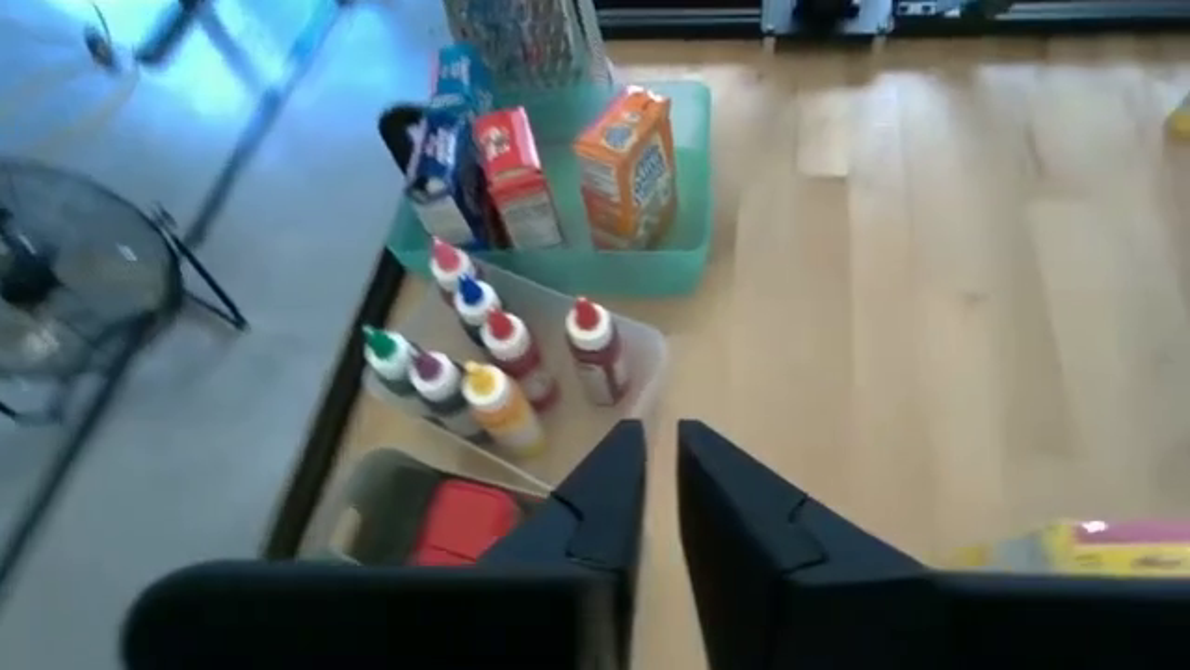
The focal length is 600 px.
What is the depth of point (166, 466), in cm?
144.4
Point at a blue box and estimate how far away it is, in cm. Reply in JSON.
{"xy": [443, 188], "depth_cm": 41.2}
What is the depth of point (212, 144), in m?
2.04
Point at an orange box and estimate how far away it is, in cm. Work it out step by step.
Pixel: (625, 142)
Opposite edges: (620, 96), (631, 247)
Span in the image = sqrt((631 - 620)^2 + (247 - 96)^2) = 151 px
Physical span: about 11.1 cm
Depth = focal length * physical span / span in the image = 600 * 11.1 / 151 = 44.1 cm
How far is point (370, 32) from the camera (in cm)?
226.4
